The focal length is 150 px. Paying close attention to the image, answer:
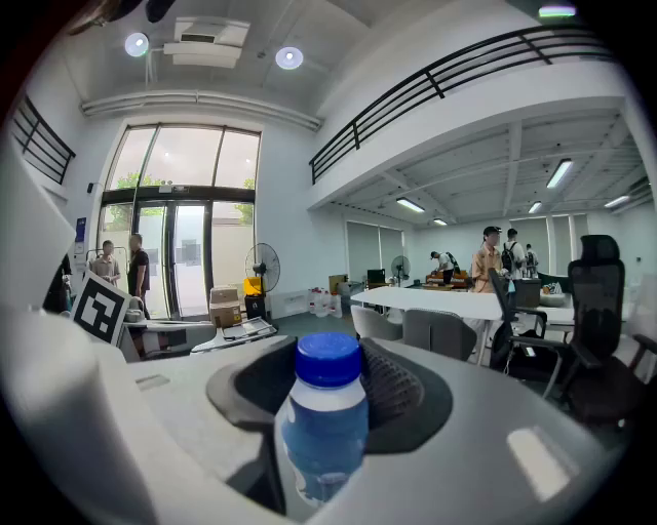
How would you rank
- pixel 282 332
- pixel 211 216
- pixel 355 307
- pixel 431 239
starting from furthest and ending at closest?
pixel 431 239 → pixel 211 216 → pixel 282 332 → pixel 355 307

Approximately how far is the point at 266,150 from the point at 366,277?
455.6 cm

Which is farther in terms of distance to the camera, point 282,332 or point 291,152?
point 291,152

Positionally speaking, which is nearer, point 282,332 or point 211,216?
point 282,332

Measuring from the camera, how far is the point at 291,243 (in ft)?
11.171

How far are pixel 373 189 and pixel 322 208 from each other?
1.366 m

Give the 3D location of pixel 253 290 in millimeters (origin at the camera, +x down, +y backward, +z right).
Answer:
(568, -2873, -1514)

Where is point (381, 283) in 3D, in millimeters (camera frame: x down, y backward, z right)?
(633, -4421, 1518)

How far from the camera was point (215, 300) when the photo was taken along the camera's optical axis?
2.348 metres

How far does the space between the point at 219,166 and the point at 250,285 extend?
2.781m

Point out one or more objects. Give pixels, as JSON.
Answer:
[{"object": "bottle", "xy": [322, 432]}]

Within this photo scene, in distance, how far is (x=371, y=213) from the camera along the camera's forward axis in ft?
16.764

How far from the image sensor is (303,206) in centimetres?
359.5

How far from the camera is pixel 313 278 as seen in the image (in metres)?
3.713

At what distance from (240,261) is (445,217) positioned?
661.5cm

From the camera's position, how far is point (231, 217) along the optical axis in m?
2.994

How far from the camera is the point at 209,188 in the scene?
104.49 inches

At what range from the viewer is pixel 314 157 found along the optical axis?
3404mm
